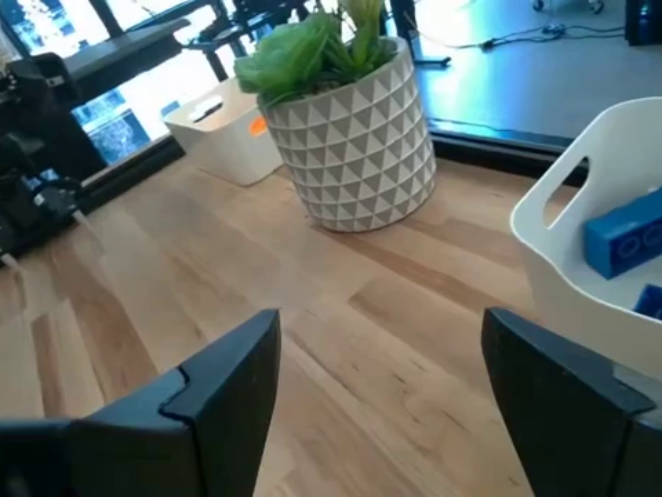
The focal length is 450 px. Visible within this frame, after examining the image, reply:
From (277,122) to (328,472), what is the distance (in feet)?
0.809

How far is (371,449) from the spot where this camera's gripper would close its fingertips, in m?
0.159

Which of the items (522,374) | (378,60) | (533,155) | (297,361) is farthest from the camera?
(533,155)

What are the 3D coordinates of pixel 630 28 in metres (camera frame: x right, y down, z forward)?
(1.624, -1.192, 2.352)

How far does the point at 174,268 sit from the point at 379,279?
233 millimetres

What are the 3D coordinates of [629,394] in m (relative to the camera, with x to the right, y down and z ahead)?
(0.043, 0.021, 0.063)

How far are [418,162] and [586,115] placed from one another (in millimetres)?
2050

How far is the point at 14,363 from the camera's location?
430 mm

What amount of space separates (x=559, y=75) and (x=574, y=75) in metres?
0.085

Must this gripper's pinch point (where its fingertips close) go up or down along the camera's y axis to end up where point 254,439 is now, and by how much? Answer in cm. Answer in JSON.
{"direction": "down", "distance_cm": 1.7}

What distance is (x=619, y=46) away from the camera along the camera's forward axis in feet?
7.931

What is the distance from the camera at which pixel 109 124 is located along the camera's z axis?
2.721 metres

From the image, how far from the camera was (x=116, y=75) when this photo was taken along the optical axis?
39.68 inches

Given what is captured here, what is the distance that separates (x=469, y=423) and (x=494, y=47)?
3378mm

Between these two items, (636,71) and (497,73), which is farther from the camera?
(497,73)

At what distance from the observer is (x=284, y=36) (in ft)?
1.158

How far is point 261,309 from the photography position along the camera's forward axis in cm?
36.6

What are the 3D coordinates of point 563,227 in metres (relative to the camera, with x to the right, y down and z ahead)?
(0.133, -0.012, 0.251)

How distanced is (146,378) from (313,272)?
154 millimetres

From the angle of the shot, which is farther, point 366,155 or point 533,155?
point 533,155

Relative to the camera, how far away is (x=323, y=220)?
405mm

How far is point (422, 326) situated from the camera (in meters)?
0.293

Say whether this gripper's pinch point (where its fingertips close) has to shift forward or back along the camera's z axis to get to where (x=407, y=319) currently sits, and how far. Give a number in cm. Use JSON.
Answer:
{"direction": "forward", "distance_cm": 19.3}

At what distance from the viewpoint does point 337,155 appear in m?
0.344

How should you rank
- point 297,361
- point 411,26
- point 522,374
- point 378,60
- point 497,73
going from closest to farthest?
point 522,374 → point 297,361 → point 378,60 → point 497,73 → point 411,26

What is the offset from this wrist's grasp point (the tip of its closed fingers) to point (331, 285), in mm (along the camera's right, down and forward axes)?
(-13, 10, 250)

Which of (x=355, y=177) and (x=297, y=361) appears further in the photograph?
(x=355, y=177)
